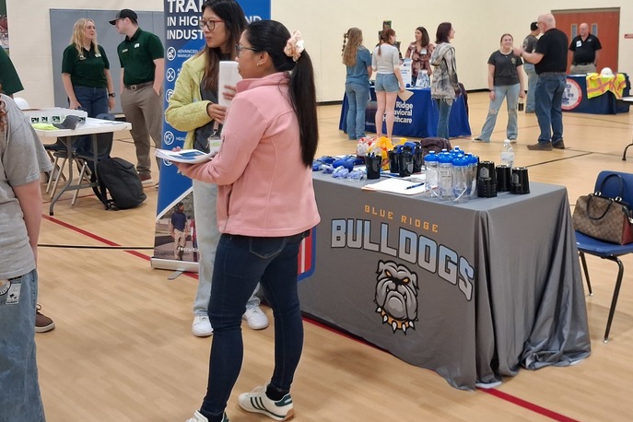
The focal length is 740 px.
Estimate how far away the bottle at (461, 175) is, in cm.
336.0
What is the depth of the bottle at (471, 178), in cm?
346.0
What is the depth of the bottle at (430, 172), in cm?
334.7
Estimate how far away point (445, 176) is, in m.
3.385
